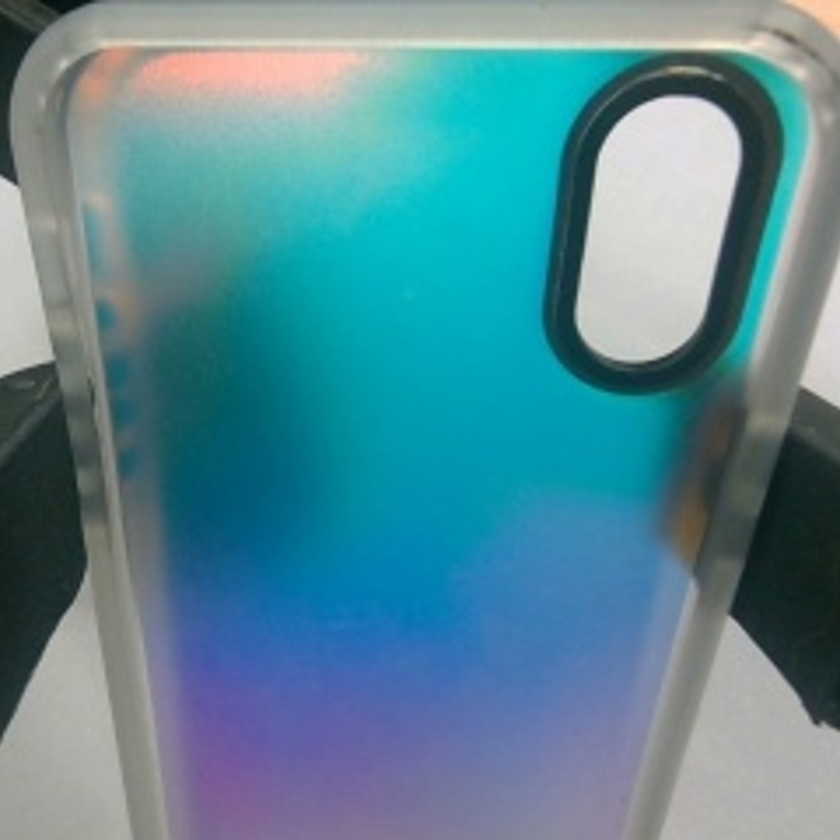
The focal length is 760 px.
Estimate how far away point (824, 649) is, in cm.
7.3
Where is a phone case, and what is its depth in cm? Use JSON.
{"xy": [421, 502], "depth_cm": 7.6}
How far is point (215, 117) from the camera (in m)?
0.06
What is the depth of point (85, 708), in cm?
21.0
